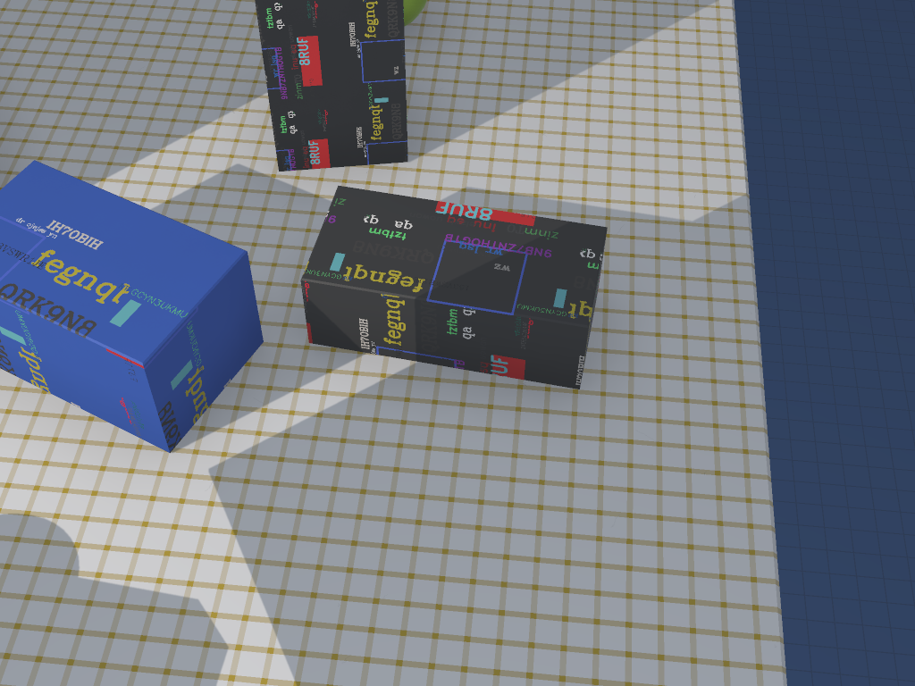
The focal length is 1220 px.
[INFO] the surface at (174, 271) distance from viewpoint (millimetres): 538
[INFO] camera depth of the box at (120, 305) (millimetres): 525
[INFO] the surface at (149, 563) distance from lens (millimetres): 520
